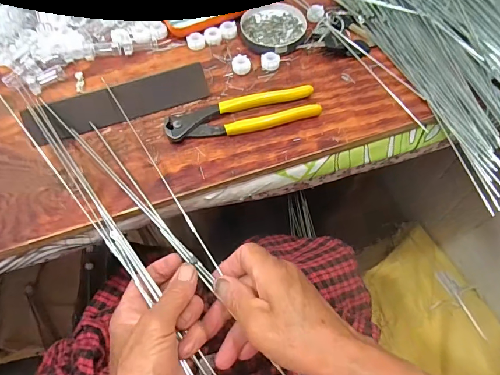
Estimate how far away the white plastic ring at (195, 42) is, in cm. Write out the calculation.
Opposite edges: (186, 41), (205, 41)
Actual span ≈ 2.4 cm
Span in pixels = 205 - 186 = 19 px
Focal length ≈ 370 px
Depth = focal length · actual span / span in pixels = 370 · 2.4 / 19 = 46.7 cm
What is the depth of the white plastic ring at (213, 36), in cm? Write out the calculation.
Opposite edges: (212, 27), (212, 45)
Actual span ≈ 2.3 cm
Span in pixels = 45 - 27 = 18 px
Depth = focal length · actual span / span in pixels = 370 · 2.3 / 18 = 47.3 cm
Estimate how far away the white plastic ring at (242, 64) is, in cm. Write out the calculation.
Opposite edges: (241, 54), (241, 75)
Actual span ≈ 2.5 cm
Span in pixels = 75 - 54 = 21 px
Depth = focal length · actual span / span in pixels = 370 · 2.5 / 21 = 44.0 cm
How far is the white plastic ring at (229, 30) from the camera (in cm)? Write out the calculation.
Opposite edges: (228, 21), (228, 40)
Actual span ≈ 2.4 cm
Span in pixels = 40 - 21 = 19 px
Depth = focal length · actual span / span in pixels = 370 · 2.4 / 19 = 46.7 cm
